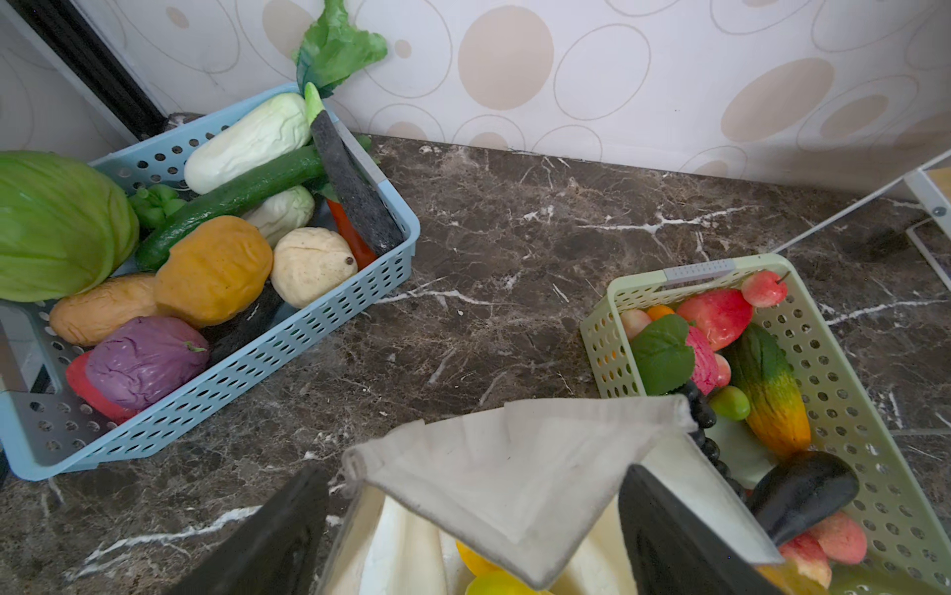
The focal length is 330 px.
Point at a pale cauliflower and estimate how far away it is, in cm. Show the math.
Location: (311, 266)
Edges: (273, 284), (344, 239)
Apparent size = sqrt((344 - 273)**2 + (284 - 239)**2) = 84 px
True size ~ 7.0 cm
Distance = focal length * true size / apparent size = 330 * 7.0 / 84 = 27.5 cm
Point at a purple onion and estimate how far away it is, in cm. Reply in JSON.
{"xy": [146, 361], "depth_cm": 20.8}
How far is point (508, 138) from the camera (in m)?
0.45
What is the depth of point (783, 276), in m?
0.33
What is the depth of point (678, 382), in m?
0.26
